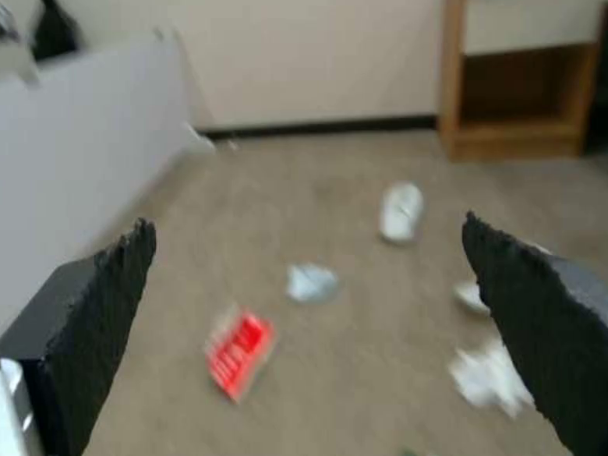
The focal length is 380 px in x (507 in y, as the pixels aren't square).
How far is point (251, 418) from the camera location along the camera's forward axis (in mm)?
643

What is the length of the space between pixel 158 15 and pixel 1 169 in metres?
1.016

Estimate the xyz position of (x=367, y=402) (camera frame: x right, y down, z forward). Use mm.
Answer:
(107, 224, 652)

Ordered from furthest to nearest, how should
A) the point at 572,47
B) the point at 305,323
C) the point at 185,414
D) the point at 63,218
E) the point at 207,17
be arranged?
1. the point at 207,17
2. the point at 572,47
3. the point at 63,218
4. the point at 305,323
5. the point at 185,414

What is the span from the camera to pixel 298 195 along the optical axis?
128.1cm

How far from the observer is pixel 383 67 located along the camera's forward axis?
1589mm

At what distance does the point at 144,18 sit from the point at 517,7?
4.744ft

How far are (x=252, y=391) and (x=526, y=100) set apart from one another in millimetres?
1356

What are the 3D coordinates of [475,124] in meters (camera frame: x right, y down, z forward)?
(0.609, -0.279, 1.403)

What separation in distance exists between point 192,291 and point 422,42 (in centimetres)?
117.1

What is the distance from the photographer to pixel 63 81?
100.8 centimetres

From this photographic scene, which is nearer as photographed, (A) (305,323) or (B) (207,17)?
(A) (305,323)

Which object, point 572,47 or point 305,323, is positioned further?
point 572,47

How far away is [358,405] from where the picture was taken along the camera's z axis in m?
0.648

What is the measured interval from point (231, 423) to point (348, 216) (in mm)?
628

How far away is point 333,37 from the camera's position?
158.0 cm

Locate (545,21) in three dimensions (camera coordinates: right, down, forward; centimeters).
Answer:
(71.4, -46.1, 118.1)

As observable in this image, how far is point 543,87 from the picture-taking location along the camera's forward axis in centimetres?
145.2

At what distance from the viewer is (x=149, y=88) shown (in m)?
1.429

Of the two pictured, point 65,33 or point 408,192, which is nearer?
point 408,192

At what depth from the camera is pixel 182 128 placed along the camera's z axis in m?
1.691

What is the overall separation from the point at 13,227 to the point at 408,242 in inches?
38.34

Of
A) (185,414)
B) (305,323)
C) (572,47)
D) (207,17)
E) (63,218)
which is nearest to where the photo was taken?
(185,414)
